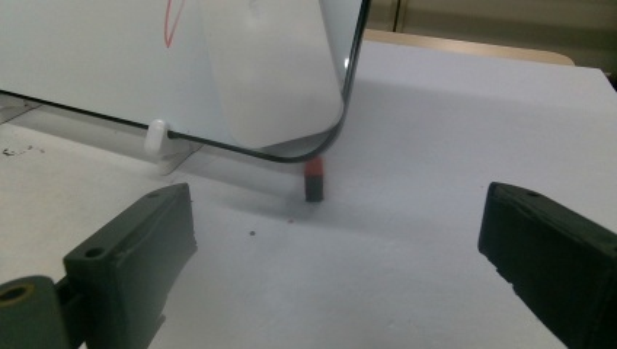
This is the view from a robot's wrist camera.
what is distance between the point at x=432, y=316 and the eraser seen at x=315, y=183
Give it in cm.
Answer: 9.3
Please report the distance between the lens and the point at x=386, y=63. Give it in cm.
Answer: 32.9
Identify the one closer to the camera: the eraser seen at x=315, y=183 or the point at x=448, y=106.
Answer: eraser seen at x=315, y=183
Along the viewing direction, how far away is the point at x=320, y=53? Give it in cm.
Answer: 15.4
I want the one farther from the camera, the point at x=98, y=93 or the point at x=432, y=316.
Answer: point at x=98, y=93
